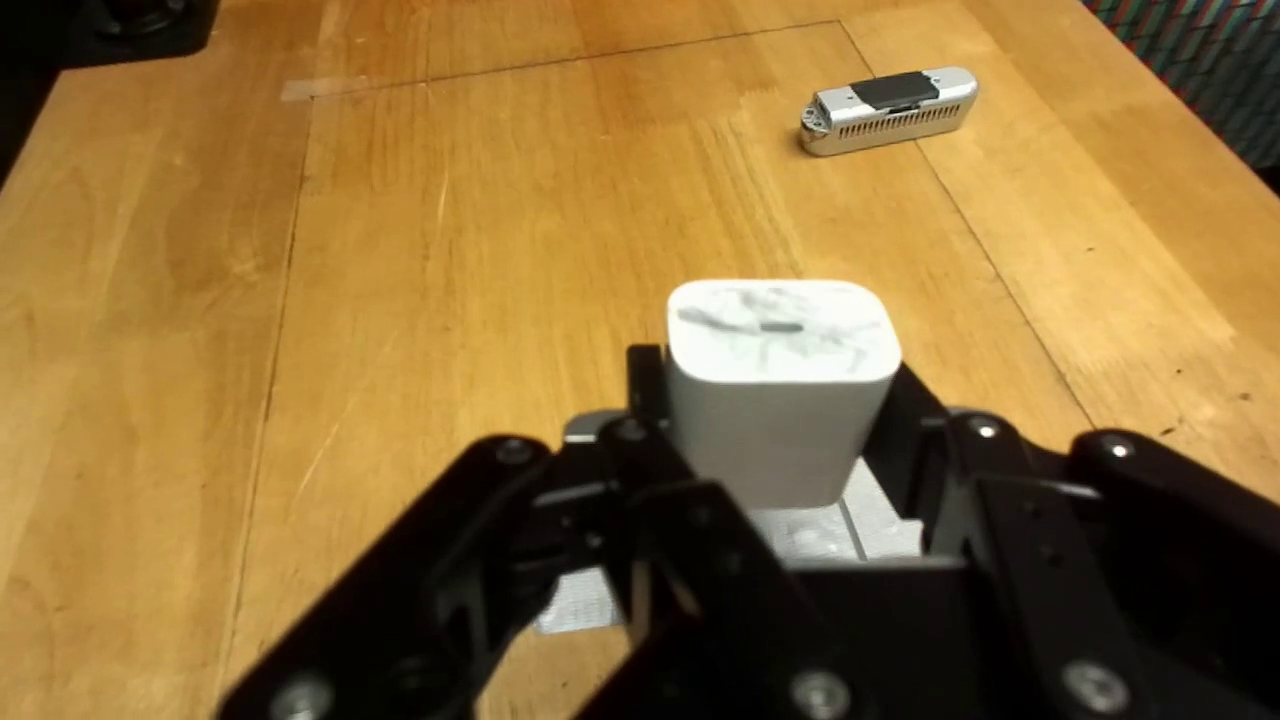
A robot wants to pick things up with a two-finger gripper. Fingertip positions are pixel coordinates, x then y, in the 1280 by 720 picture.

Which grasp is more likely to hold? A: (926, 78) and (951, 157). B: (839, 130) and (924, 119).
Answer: A

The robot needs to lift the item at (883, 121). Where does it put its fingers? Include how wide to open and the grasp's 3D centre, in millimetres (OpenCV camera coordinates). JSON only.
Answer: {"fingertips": [[794, 100], [876, 170]], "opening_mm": 66, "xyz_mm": [95, -116, 368]}

